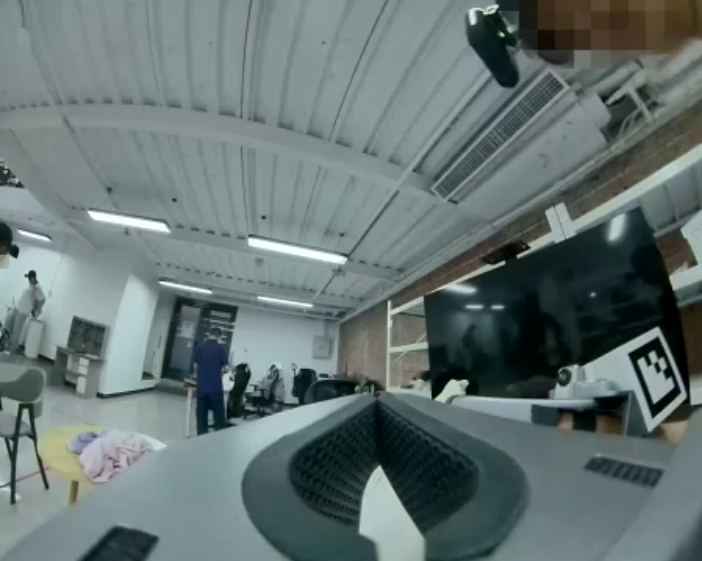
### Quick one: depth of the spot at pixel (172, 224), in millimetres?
The depth is 3081 millimetres.

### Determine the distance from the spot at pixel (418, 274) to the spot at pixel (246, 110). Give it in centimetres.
~285.7 centimetres

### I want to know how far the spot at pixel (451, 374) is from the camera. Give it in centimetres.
Depth: 118.8 centimetres.

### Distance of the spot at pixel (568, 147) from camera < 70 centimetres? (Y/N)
N

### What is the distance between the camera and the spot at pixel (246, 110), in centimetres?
The camera is 153.2 centimetres from the spot at pixel (246, 110).

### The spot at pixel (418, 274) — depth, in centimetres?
The camera is 337.1 centimetres from the spot at pixel (418, 274).

